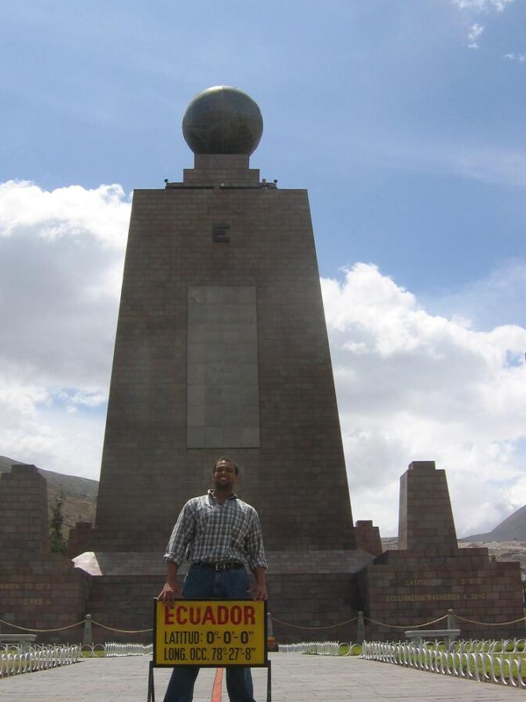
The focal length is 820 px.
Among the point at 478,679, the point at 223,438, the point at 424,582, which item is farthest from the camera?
the point at 223,438

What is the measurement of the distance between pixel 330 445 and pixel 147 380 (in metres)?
5.89

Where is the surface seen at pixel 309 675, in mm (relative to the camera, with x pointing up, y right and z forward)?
(-3851, 550, 9691)

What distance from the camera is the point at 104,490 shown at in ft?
78.6

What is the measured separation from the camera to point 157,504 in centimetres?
2368

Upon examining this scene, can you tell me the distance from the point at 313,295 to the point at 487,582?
33.7 ft

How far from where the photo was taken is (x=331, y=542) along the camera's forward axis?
23520mm

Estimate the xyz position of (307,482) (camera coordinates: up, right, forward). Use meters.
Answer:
(-3.86, 1.32, 24.15)

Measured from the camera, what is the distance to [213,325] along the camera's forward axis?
2578 cm

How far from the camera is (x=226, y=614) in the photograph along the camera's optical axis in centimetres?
510

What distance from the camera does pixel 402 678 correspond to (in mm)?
8611

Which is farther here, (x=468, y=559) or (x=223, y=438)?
(x=223, y=438)

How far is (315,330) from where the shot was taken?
25876 mm

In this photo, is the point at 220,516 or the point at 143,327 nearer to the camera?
the point at 220,516

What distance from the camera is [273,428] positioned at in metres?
24.6

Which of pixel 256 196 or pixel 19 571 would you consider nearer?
pixel 19 571

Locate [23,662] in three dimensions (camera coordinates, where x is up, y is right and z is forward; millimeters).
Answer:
(-4150, -3197, 10837)

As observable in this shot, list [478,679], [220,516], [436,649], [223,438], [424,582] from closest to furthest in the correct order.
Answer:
1. [220,516]
2. [478,679]
3. [436,649]
4. [424,582]
5. [223,438]

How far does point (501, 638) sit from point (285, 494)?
7221 millimetres

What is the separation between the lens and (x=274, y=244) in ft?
88.1

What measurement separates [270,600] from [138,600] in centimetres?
341

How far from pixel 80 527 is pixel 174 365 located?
5895 mm

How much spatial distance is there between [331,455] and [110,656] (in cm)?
982
